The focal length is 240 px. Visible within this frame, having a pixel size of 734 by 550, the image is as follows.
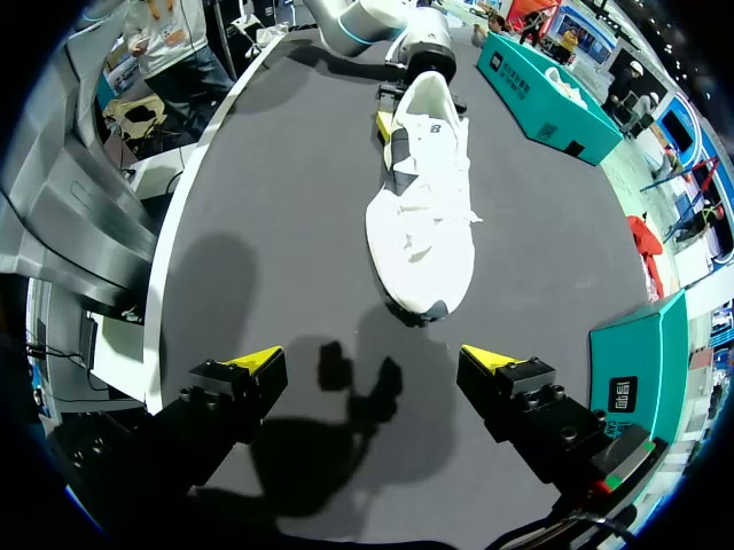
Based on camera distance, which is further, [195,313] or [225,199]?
[225,199]

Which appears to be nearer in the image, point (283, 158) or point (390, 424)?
point (390, 424)

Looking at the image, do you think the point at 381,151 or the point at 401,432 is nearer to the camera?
the point at 401,432

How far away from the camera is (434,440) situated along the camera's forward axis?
0.206 m

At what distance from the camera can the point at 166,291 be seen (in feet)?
0.776

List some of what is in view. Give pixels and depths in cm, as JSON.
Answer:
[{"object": "shoe", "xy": [430, 195], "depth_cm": 22.6}]

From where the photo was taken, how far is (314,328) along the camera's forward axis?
0.240m

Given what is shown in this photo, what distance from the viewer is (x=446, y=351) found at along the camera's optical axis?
0.241 m

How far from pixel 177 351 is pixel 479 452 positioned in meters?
0.382

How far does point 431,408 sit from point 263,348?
7.44 inches

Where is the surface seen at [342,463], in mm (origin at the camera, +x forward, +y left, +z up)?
(192, 29, -210)

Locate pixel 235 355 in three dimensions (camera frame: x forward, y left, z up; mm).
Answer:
(222, 145, -99)

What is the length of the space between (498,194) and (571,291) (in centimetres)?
19.3

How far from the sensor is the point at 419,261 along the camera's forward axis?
0.216 metres

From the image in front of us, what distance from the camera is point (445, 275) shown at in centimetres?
20.8

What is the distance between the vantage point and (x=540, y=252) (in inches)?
11.54

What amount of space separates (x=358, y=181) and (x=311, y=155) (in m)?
0.084

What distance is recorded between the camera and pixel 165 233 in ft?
0.880
